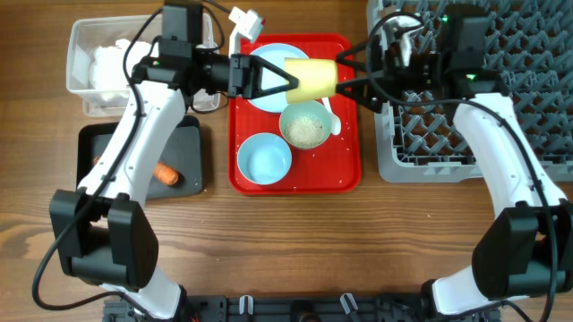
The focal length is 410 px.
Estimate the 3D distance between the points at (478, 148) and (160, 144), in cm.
41.0
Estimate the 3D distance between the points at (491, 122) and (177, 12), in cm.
44.5
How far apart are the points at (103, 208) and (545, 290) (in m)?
0.503
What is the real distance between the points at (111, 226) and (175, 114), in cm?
18.5
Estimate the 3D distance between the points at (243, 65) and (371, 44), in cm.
22.9
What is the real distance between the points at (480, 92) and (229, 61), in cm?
34.8
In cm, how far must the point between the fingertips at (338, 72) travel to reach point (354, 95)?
6.0
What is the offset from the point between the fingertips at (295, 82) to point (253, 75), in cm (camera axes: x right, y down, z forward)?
-6.5, -0.9, -1.1
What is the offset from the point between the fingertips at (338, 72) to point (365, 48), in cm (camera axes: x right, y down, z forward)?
4.8, -4.5, 2.1
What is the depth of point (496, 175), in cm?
48.6
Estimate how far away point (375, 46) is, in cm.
68.5
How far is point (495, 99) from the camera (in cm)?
53.8
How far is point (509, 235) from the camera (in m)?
0.422
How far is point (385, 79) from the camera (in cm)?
59.0
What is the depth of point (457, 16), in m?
0.582
